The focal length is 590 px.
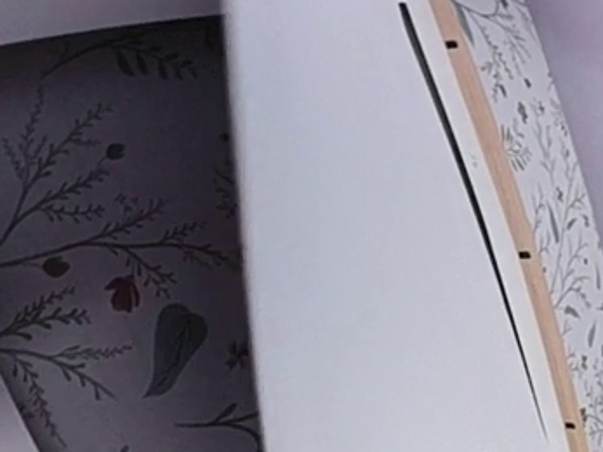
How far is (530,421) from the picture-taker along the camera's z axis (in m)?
0.320

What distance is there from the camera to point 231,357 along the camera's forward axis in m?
0.207

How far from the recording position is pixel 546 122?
46.9cm

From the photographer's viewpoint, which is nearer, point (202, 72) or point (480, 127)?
point (202, 72)

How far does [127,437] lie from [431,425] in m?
0.137

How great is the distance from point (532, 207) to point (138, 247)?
31.5cm

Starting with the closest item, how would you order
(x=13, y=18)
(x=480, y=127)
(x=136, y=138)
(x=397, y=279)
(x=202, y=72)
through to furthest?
(x=13, y=18)
(x=136, y=138)
(x=202, y=72)
(x=397, y=279)
(x=480, y=127)

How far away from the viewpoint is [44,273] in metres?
0.165

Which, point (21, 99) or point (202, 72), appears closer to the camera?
point (21, 99)

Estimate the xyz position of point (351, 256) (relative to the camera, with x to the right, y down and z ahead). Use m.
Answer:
(0.019, 0.012, 0.228)

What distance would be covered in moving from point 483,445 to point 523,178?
0.209 m

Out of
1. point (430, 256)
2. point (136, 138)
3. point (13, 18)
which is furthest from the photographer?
point (430, 256)

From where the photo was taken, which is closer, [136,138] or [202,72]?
[136,138]

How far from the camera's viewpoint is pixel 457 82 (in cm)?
32.4

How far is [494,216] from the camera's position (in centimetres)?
32.5

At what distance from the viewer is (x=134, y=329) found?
183 mm

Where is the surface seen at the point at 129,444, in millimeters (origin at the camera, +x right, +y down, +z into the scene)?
(-54, 69, 173)

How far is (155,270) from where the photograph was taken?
0.193 m

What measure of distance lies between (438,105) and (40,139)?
0.683 feet

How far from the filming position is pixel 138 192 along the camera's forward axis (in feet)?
0.633

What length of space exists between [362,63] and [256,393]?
0.492 feet

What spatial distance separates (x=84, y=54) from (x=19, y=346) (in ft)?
0.319

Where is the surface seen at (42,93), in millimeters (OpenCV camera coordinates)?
(-83, -41, 174)
